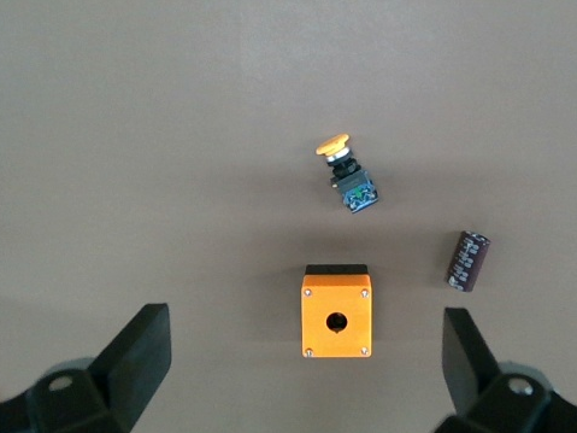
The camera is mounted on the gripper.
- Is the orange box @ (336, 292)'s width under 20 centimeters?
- yes
